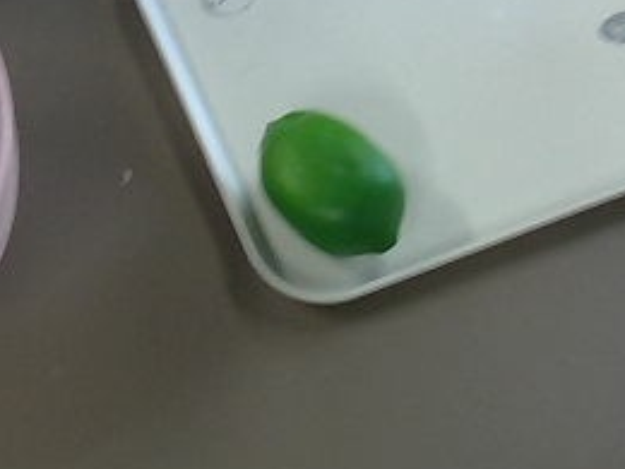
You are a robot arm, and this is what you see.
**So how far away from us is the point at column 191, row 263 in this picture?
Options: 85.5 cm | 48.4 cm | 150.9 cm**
48.4 cm

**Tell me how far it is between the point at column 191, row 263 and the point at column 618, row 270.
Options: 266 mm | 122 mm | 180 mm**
180 mm

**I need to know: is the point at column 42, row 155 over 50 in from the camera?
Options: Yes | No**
No

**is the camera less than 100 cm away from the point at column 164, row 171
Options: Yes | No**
Yes

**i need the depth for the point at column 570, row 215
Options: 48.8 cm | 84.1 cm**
48.8 cm

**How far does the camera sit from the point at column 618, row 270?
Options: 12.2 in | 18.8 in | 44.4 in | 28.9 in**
18.8 in

